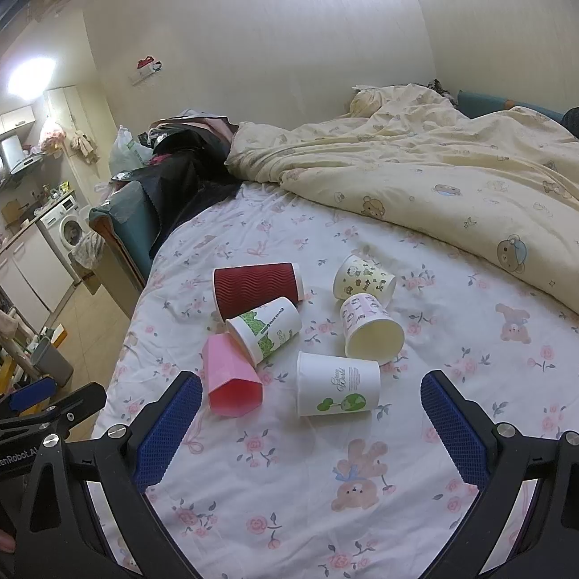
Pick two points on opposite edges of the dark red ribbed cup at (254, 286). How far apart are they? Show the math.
Actual span ≈ 12.8 cm
Edges: (213, 296), (300, 276)
Span in pixels = √((300 − 213)² + (296 − 276)²) = 89 px
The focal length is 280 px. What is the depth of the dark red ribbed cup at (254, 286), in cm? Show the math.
Distance from the camera = focal length × actual span / span in pixels = 280 × 12.8 / 89 = 40.3 cm
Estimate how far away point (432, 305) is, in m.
0.347
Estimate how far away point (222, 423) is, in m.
0.292
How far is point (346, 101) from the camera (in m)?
1.314
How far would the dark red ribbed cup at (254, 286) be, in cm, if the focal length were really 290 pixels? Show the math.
Distance from the camera = focal length × actual span / span in pixels = 290 × 12.8 / 89 = 41.7 cm
